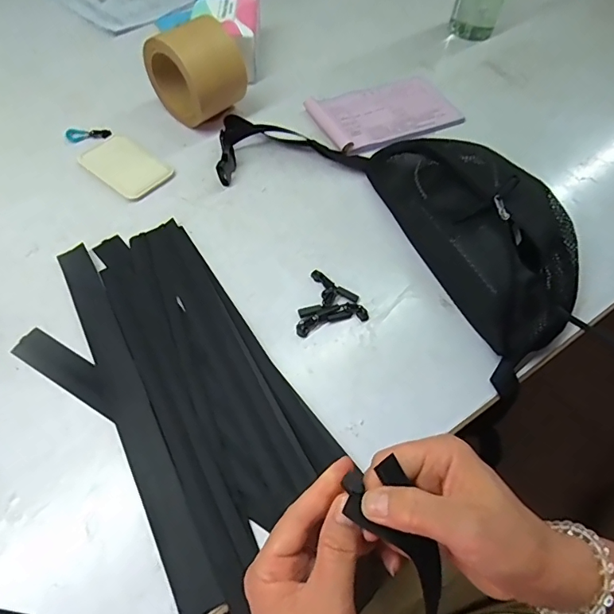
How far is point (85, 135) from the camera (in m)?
0.58
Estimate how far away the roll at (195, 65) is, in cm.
57.5
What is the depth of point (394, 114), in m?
0.61
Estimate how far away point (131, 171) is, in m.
0.55
